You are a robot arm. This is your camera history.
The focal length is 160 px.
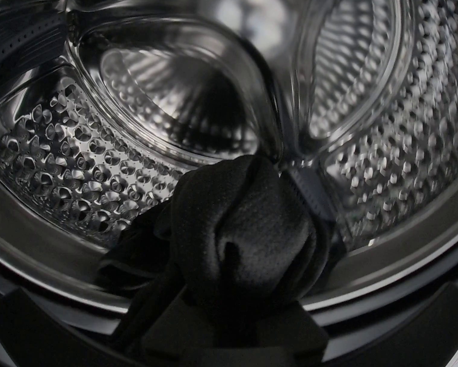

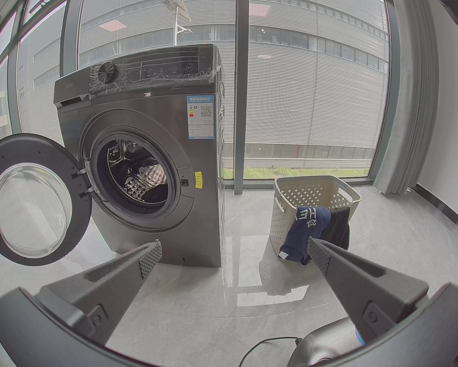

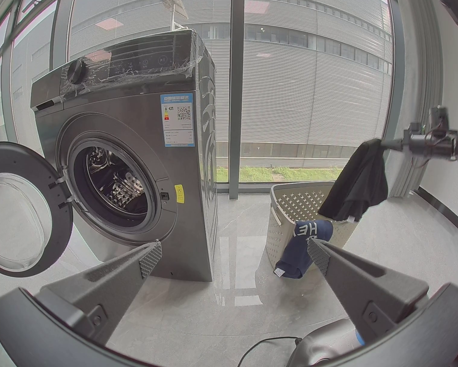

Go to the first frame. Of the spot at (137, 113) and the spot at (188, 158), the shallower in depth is the spot at (137, 113).
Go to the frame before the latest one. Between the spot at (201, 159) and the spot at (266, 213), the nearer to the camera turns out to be the spot at (201, 159).
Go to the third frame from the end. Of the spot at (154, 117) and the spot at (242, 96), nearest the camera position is the spot at (242, 96).
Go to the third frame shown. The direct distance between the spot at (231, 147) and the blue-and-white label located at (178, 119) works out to 69 cm.
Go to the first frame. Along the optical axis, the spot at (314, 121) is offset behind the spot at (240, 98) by 3 cm.
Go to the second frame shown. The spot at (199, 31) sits 73 cm from the camera.
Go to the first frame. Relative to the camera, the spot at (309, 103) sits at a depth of 18 cm.
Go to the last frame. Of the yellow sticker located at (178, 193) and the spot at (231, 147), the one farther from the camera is the spot at (231, 147).
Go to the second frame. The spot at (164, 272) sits 65 cm from the camera.
